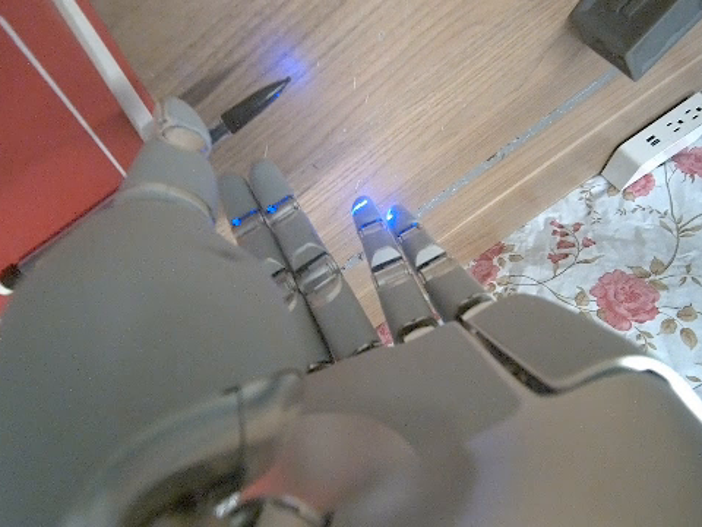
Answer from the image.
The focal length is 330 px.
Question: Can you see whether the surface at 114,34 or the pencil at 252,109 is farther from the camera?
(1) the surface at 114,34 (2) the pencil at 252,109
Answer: (2) the pencil at 252,109

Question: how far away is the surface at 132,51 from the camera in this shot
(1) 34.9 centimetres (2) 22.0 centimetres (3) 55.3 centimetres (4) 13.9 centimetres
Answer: (4) 13.9 centimetres

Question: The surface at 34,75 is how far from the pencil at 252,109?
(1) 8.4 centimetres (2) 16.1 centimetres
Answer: (1) 8.4 centimetres

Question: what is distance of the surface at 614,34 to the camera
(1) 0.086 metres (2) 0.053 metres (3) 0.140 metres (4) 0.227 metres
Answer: (4) 0.227 metres

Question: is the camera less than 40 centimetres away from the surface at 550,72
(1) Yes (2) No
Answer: (1) Yes

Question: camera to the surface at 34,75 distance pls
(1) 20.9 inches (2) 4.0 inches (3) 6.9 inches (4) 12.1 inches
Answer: (2) 4.0 inches

